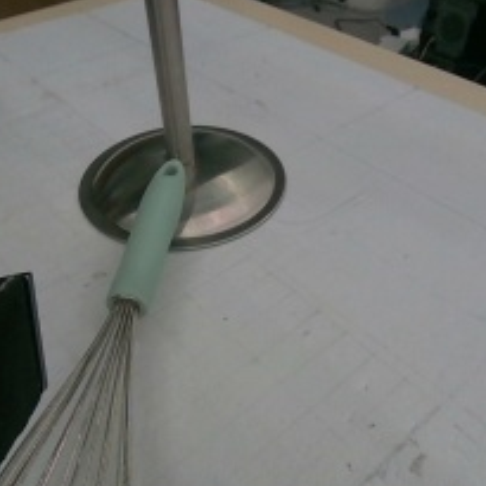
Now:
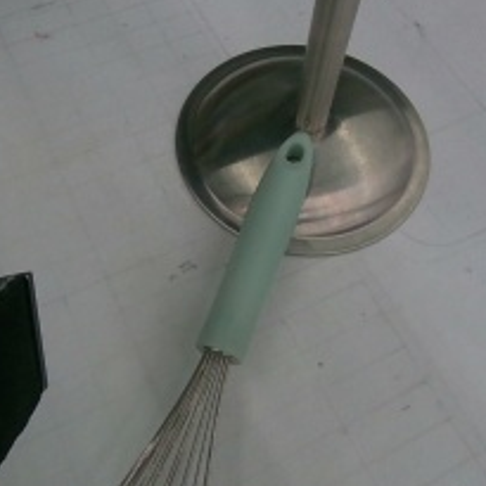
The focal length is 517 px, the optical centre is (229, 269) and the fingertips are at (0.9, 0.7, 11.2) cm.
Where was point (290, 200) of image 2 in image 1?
[170, 195]
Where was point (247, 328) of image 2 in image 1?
[150, 276]
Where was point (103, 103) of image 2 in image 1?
[16, 187]
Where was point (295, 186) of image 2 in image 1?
[173, 186]
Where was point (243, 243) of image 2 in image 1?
[136, 226]
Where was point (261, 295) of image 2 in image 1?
[157, 256]
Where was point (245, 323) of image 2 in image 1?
[145, 275]
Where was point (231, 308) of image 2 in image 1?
[133, 263]
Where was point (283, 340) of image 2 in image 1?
[189, 308]
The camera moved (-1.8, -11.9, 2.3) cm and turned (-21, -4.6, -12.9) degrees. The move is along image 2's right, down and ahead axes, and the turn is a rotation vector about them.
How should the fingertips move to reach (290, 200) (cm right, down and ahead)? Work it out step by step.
In image 1: (170, 195)
Lens distortion: small
Without the rotation = (170, 195) rotated by (21, 4.6, 12.9) degrees = (250, -25)
Parallax in y = -25 - 200 = -225 px
Pixels from centre = -25 - 269 = -294 px
Depth = (focal length × move down - pixels from centre × move ahead) / parallax = (517 × (-11.9) - (-294) × 2.3) / (-225) = (-6152.3 - (-676.2)) / (-225) = -5476.1 / (-225) = 24.3 cm
Right of the camera = (x - centre x) × depth / focal length = (290 - 229) × 24.3 / 517 = 2.9 cm
Down from the camera = (y - centre y) × depth / focal length = (200 - 269) × 24.3 / 517 = -3.2 cm
From the fingertips = (right, down, depth) - fingertips = (2.9, -3.2, 24.3) - (0.9, 0.7, 11.2) = (2.0, -3.9, 13.1) cm
Between the fingers? no
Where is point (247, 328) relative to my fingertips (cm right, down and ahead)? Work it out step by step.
In image 1: (150, 276)
Lens distortion: small
Without the rotation = (150, 276) rotated by (21, 4.6, 12.9) degrees = (211, 66)
Parallax in y = 66 - 328 = -262 px
Pixels from centre = 66 - 269 = -203 px
Depth = (focal length × move down - pixels from centre × move ahead) / parallax = (517 × (-11.9) - (-203) × 2.3) / (-262) = (-6152.3 - (-466.9)) / (-262) = -5685.4 / (-262) = 21.7 cm
Right of the camera = (x - centre x) × depth / focal length = (247 - 229) × 21.7 / 517 = 0.8 cm
Down from the camera = (y - centre y) × depth / focal length = (328 - 269) × 21.7 / 517 = 2.5 cm
From the fingertips = (right, down, depth) - fingertips = (0.8, 2.5, 21.7) - (0.9, 0.7, 11.2) = (-0.1, 1.8, 10.5) cm
Between the fingers? no
